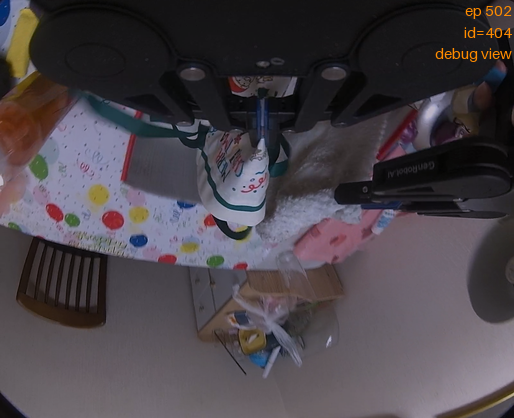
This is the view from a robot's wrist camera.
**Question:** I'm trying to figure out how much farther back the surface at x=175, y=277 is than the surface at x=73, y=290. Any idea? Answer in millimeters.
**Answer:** 354 mm.

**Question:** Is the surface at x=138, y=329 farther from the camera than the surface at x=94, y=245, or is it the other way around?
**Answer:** The surface at x=138, y=329.

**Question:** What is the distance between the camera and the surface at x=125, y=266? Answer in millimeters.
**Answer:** 1014 mm.

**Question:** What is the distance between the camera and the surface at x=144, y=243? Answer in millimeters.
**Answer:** 433 mm.

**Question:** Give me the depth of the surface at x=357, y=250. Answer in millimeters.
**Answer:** 727 mm.

